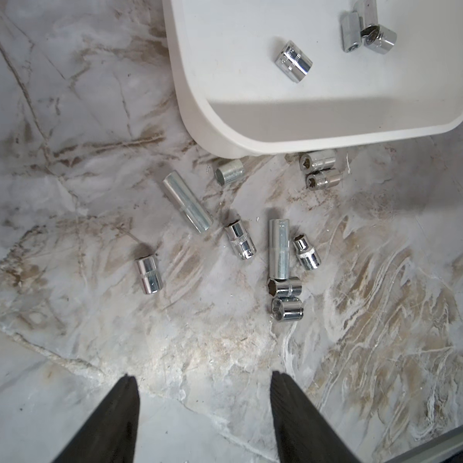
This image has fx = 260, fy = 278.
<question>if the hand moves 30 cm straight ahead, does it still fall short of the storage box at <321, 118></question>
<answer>No</answer>
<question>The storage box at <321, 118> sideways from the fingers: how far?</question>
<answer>Right: 10.4 cm</answer>
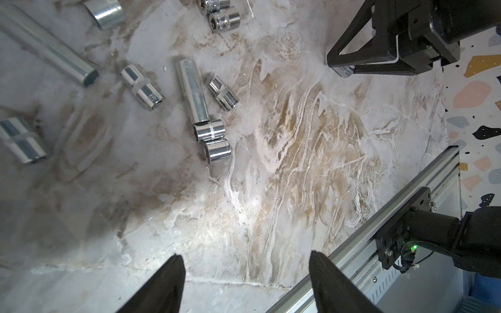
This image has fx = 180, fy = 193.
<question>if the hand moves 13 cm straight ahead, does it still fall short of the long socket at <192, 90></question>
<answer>No</answer>
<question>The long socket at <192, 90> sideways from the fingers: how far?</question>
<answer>Left: 4.5 cm</answer>
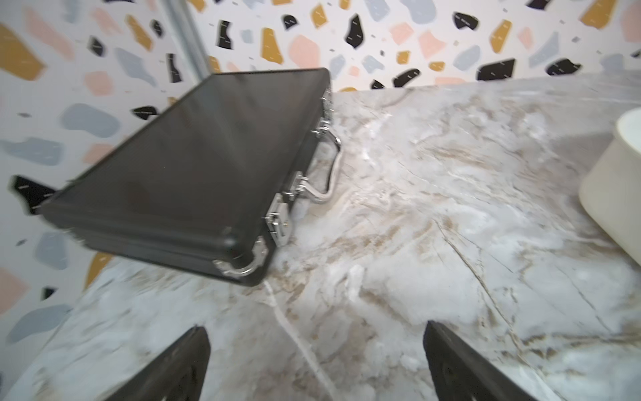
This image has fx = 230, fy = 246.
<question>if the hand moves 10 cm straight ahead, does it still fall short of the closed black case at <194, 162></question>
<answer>Yes</answer>
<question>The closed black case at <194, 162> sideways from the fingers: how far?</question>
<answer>Left: 11.3 cm</answer>
